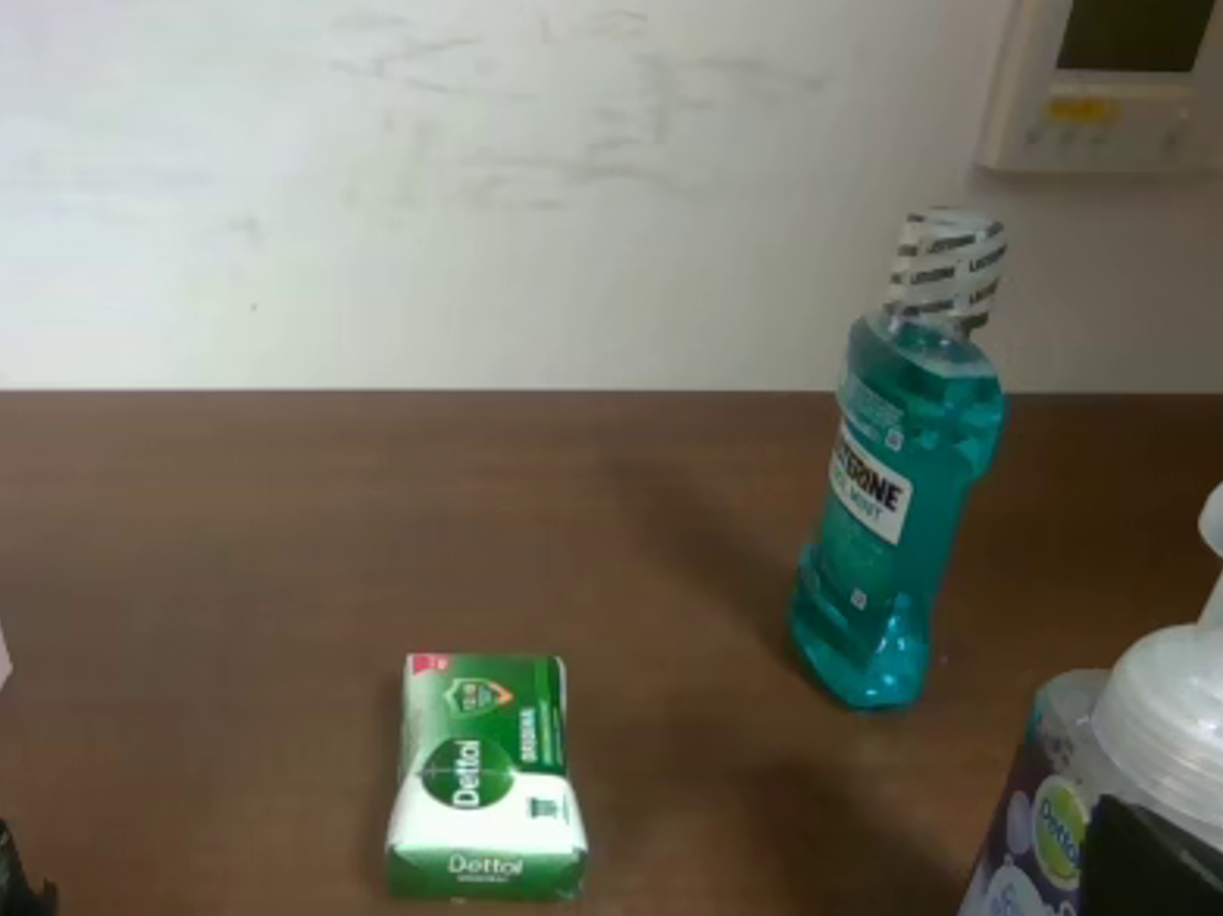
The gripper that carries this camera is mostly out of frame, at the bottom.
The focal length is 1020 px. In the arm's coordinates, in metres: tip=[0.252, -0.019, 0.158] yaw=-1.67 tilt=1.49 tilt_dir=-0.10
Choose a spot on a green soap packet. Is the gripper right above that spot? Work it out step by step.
Green soap packet: at (483, 839)
Where the gripper would land: below the picture
Error right in the picture: about -0.004 m
Error up in the picture: about 0.138 m
Picture right, in the arm's axes = (cos(yaw), sin(yaw)) = (cos(-1.67), sin(-1.67)) = (-0.099, -0.995)
Picture up, in the arm's axes = (-sin(yaw), cos(yaw)) = (0.995, -0.099)
Move = error right * picture right + error up * picture up = -0.004 * (-0.099, -0.995) + 0.138 * (0.995, -0.099) = (0.138, -0.010) m
Target = tip + move = (0.252, -0.019) + (0.138, -0.010) = (0.390, -0.029) m
Length of the move = sqrt(0.138^2 + (-0.010)^2) = 0.138 m
Lined up (within 0.02 m)? 0.138 >= 0.02, so no
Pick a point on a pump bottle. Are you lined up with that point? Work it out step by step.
Pump bottle: at (1215, 736)
Where the gripper would land: below the picture
Error right in the picture: about 0.136 m
Error up in the picture: about 0.082 m
Picture right, in the arm's axes = (cos(yaw), sin(yaw)) = (cos(-1.67), sin(-1.67)) = (-0.099, -0.995)
Picture up, in the arm's axes = (-sin(yaw), cos(yaw)) = (0.995, -0.099)
Move = error right * picture right + error up * picture up = 0.136 * (-0.099, -0.995) + 0.082 * (0.995, -0.099) = (0.068, -0.143) m
Target = tip + move = (0.252, -0.019) + (0.068, -0.143) = (0.320, -0.162) m
Length of the move = sqrt(0.068^2 + (-0.143)^2) = 0.158 m
Lined up (within 0.02 m)? 0.158 >= 0.02, so no
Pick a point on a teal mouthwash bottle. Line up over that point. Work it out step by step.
Teal mouthwash bottle: at (921, 392)
Where the gripper would land: below the picture
Error right in the picture: about 0.132 m
Error up in the picture: about 0.239 m
Picture right, in the arm's axes = (cos(yaw), sin(yaw)) = (cos(-1.67), sin(-1.67)) = (-0.099, -0.995)
Picture up, in the arm's axes = (-sin(yaw), cos(yaw)) = (0.995, -0.099)
Move = error right * picture right + error up * picture up = 0.132 * (-0.099, -0.995) + 0.239 * (0.995, -0.099) = (0.225, -0.155) m
Target = tip + move = (0.252, -0.019) + (0.225, -0.155) = (0.477, -0.174) m
Length of the move = sqrt(0.225^2 + (-0.155)^2) = 0.273 m
Lined up already (within 0.02 m)? 0.273 >= 0.02, so no
